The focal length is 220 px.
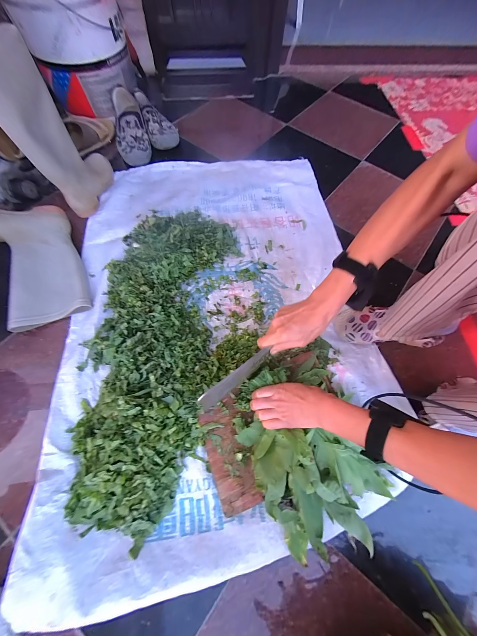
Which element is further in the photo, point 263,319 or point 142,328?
point 263,319

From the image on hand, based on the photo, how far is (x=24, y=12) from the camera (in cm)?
55.3

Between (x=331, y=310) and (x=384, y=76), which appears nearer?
(x=331, y=310)

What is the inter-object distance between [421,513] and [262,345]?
0.417m

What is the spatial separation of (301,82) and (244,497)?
1.460m

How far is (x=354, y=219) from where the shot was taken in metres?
0.634

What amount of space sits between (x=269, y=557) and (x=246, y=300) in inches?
17.74

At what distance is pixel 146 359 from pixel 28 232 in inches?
17.28

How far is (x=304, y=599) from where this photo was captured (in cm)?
33.7

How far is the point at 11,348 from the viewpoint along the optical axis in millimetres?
467

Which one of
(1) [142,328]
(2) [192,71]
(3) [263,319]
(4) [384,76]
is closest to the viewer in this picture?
(1) [142,328]

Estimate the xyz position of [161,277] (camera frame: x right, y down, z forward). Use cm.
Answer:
(-17.5, -9.2, 50.5)

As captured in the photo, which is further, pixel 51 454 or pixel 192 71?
pixel 192 71

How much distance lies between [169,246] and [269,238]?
267mm

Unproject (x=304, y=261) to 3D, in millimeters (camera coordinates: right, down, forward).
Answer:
(170, -146, 573)

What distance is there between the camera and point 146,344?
1.408 ft

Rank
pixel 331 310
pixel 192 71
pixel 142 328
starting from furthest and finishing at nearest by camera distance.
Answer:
1. pixel 192 71
2. pixel 142 328
3. pixel 331 310

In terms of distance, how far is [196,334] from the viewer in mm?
477

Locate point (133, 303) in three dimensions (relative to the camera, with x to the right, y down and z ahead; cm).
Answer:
(-22.1, -3.0, 46.5)

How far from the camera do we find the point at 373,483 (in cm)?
35.4

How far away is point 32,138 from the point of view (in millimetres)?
429

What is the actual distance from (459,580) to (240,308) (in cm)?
58.4

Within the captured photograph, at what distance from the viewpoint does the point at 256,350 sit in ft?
1.427
